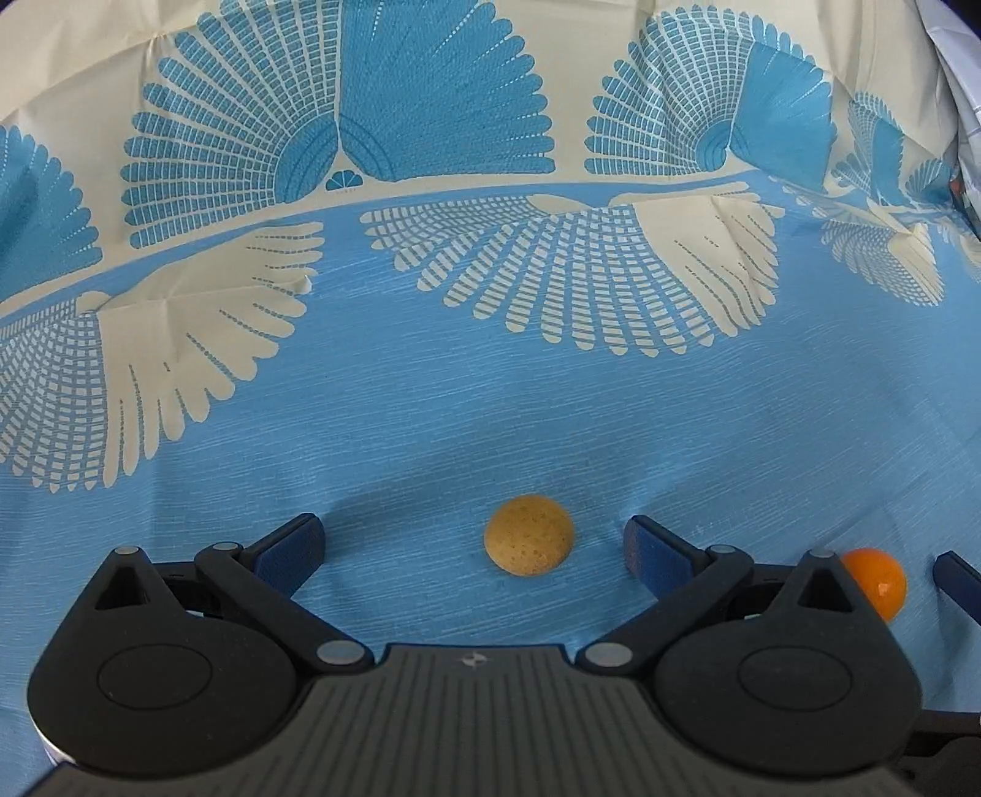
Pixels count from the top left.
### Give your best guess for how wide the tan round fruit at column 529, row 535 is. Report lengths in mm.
26 mm

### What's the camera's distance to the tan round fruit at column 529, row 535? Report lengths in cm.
12.8 cm

